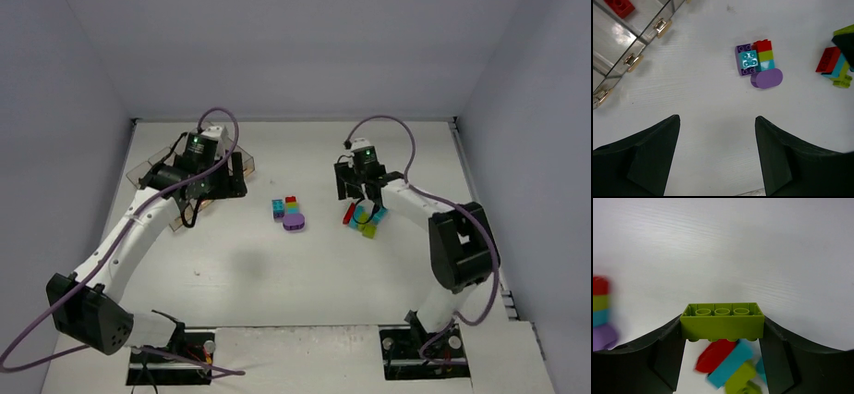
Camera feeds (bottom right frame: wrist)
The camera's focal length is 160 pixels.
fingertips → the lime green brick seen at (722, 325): 2.7 centimeters
